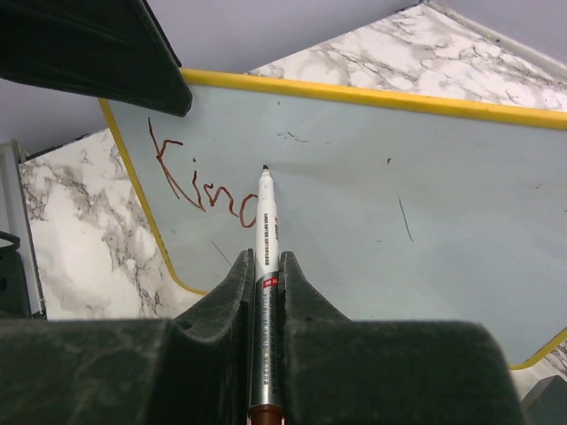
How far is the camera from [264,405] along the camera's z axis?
0.085m

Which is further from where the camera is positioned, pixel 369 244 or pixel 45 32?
pixel 369 244

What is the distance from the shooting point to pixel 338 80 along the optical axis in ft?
1.683

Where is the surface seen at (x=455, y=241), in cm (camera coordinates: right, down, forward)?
(9.6, 1.5, 19.6)

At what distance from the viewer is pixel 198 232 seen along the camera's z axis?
0.833ft

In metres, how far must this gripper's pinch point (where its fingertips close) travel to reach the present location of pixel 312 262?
0.101

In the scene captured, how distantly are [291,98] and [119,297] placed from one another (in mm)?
282

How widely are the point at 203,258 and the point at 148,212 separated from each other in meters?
0.055

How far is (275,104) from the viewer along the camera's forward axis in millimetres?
166

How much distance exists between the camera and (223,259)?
0.886ft

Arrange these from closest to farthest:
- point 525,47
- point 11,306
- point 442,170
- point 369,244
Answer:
point 442,170 < point 369,244 < point 11,306 < point 525,47

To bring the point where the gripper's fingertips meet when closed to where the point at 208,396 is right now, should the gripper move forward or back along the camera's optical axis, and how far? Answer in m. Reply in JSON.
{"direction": "back", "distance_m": 0.095}

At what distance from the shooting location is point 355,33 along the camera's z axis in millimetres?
582

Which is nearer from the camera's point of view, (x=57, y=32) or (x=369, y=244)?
(x=57, y=32)

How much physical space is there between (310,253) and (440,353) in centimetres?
20.8

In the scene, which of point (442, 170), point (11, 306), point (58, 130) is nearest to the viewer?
point (442, 170)

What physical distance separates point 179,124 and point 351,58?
43.2 cm

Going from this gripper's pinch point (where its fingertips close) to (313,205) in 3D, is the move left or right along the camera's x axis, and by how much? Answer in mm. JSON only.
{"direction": "right", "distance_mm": 22}

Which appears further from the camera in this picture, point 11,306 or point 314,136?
point 11,306

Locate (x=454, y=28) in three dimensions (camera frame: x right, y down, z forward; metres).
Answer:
(0.281, -0.311, 0.573)

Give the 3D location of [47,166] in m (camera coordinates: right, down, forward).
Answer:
(-0.313, -0.064, 0.450)

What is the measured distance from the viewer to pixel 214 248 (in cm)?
26.3

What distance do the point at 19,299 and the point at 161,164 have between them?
0.254 m

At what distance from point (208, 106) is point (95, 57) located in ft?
0.183

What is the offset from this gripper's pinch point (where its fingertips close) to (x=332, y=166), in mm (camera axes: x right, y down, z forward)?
(30, -45, 33)

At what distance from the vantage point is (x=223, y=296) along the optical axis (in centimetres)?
9.6

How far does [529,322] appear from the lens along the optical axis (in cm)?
21.9
